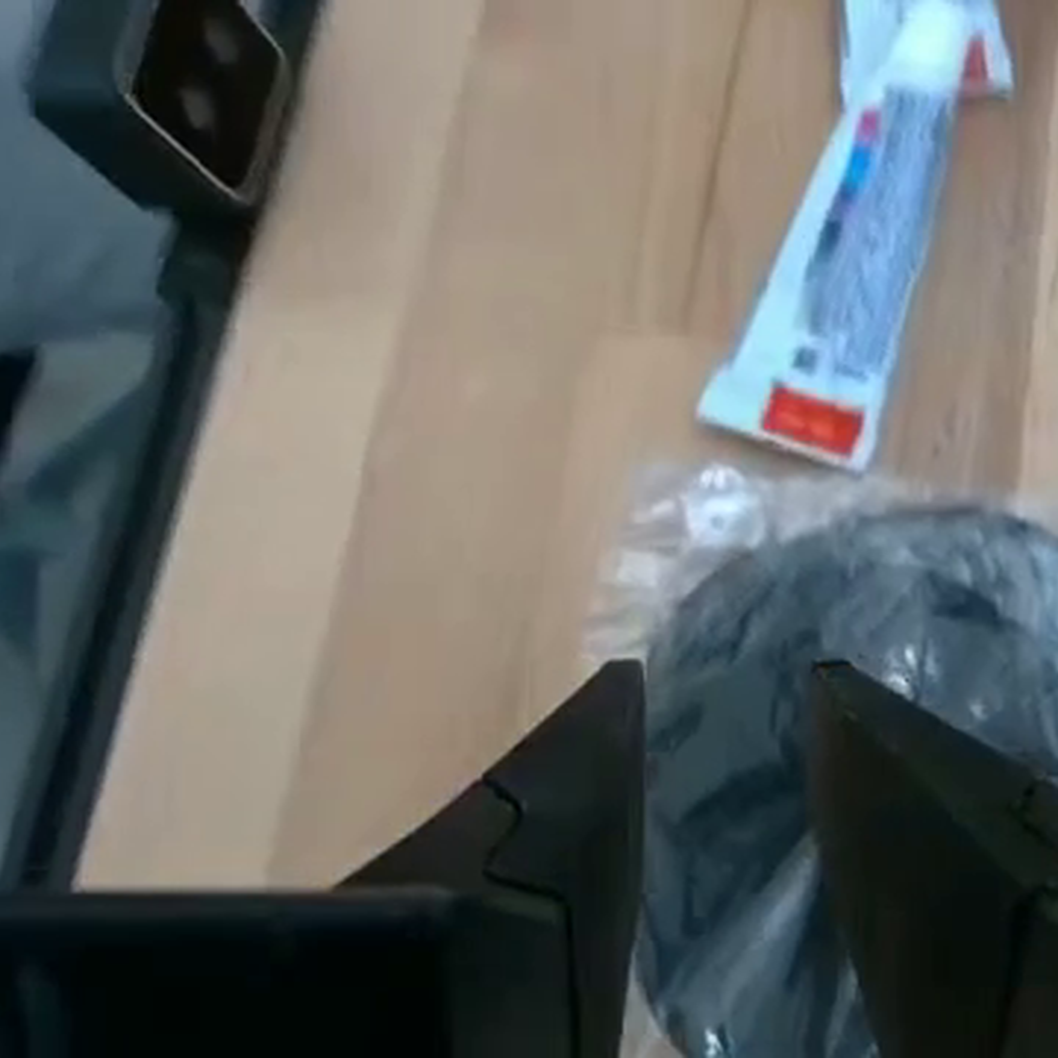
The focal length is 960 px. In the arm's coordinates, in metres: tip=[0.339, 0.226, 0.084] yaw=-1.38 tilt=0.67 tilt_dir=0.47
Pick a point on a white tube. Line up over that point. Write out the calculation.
White tube: pixel (856, 248)
Where the gripper would land: (767, 743)
Error right in the picture ≈ 0.022 m
Error up in the picture ≈ 0.096 m
Picture right, in the arm's axes = (cos(yaw), sin(yaw)) = (cos(-1.38), sin(-1.38)) = (0.190, -0.982)
Picture up, in the arm's axes = (-sin(yaw), cos(yaw)) = (0.982, 0.190)
Move = error right × picture right + error up × picture up = 0.022 × (0.190, -0.982) + 0.096 × (0.982, 0.190) = (0.098, -0.003) m
Target = tip + move = (0.339, 0.226) + (0.098, -0.003) = (0.437, 0.223) m
Distance to move = √(0.098² + (-0.003)²) = 0.098 m
Lined up to begin with (within 0.02 m)? 0.098 ≥ 0.02, so no
